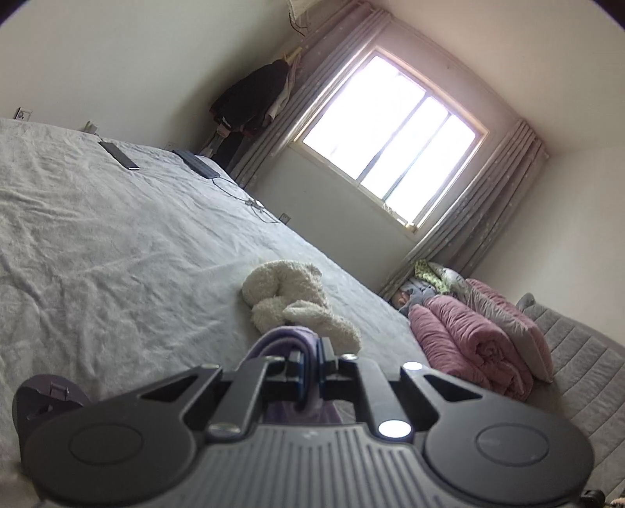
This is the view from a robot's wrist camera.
spatial distance the dark tablet @ (195, 164) to the grey bed @ (117, 250): 41 in.
sensor-to-dark tablet @ (195, 164) distance: 50 in.
viewer distance to the phone @ (119, 155): 29 in.
camera proximity the grey bed @ (117, 250) vs the cream plush toy @ (297, 301): The grey bed.
the spot at pixel (188, 128) distance from lens: 79 in.
farther item, the spot at pixel (323, 330) vs the spot at pixel (260, 367): The spot at pixel (323, 330).
